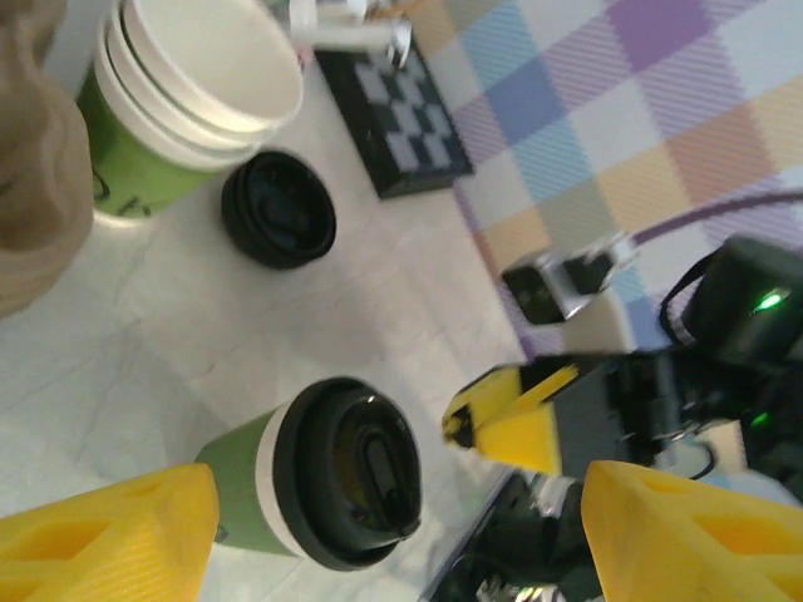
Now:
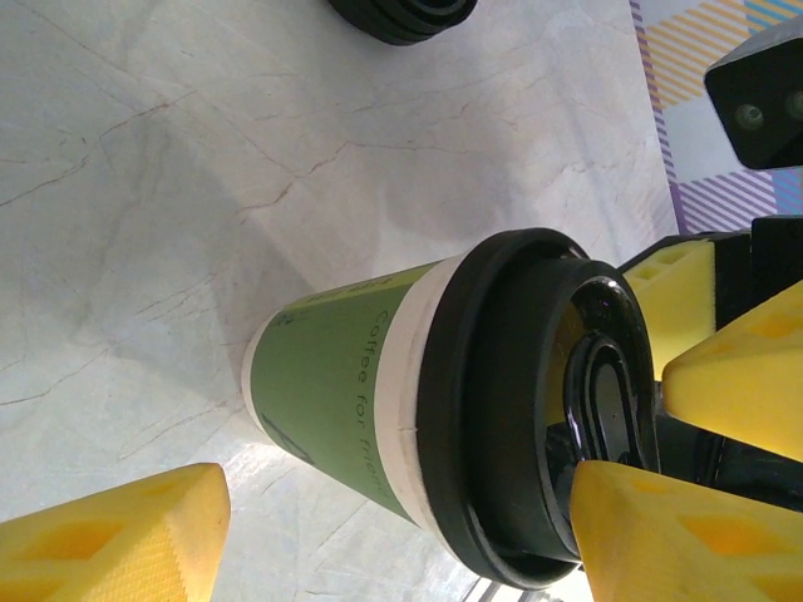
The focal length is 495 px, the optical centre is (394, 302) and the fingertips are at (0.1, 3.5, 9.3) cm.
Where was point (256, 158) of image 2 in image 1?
[193, 348]
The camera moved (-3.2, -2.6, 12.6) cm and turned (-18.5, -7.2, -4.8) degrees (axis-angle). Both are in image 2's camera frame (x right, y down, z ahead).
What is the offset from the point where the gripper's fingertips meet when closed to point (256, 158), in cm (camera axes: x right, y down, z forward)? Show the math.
In image 1: (193, 348)
Lens distortion: small, but the parallax is too slight for a reliable depth
Depth ~ 20.0 cm
Right of the camera = (x - centre x) * depth / focal length = (256 - 394) * 20.0 / 495 = -5.6 cm
Down from the camera = (y - centre y) * depth / focal length = (158 - 302) * 20.0 / 495 = -5.8 cm
Offset = (right, down, depth) - fingertips = (-5.6, -5.8, 20.0) - (0.1, 3.5, 9.3) = (-5.7, -9.3, 10.7) cm
Is that point where the fingertips would close? no
